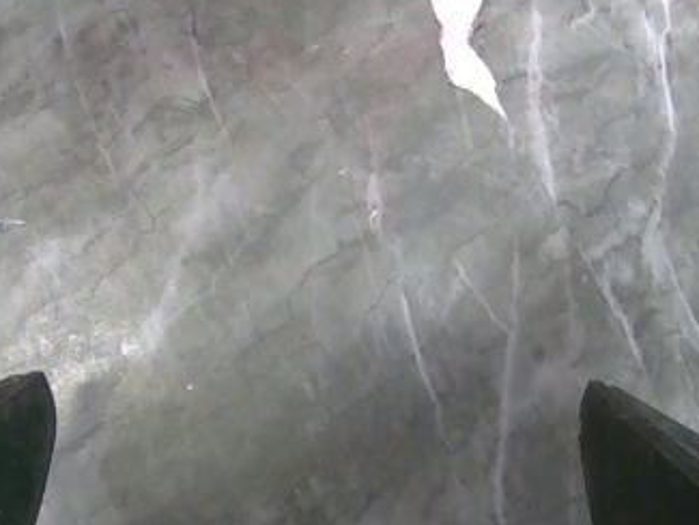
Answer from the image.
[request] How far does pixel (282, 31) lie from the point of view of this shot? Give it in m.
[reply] approximately 0.189 m
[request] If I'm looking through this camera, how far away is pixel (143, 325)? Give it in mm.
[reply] approximately 177 mm
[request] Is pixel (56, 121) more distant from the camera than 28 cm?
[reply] no
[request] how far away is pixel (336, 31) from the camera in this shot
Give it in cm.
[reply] approximately 19.0 cm
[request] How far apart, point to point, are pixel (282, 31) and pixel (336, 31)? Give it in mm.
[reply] approximately 11 mm
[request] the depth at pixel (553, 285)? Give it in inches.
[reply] approximately 7.4 in
